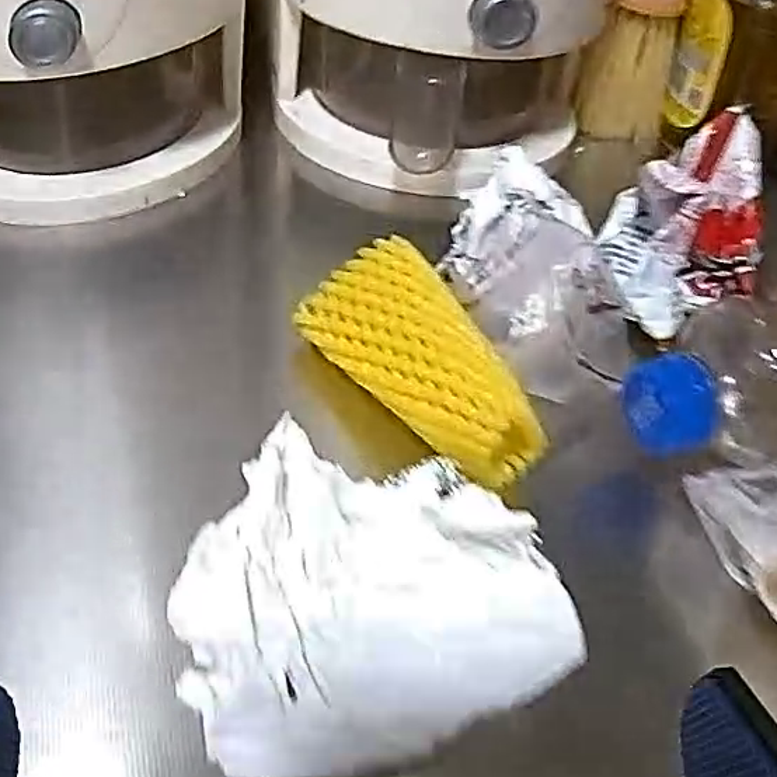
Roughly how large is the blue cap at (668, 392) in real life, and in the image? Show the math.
Physical span ~ 3.3 cm
Opposite edges: (657, 354), (686, 455)
Span in the image = sqrt((686 - 657)**2 + (455 - 354)**2) = 105 px
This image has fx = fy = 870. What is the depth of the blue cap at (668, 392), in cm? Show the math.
Distance from the camera = focal length * physical span / span in the image = 870 * 3.3 / 105 = 27.3 cm
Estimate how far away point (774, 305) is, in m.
0.28
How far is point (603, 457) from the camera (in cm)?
28.7
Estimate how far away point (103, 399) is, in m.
0.29
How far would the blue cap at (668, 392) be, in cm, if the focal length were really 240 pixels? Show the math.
Distance from the camera = focal length * physical span / span in the image = 240 * 3.3 / 105 = 7.5 cm
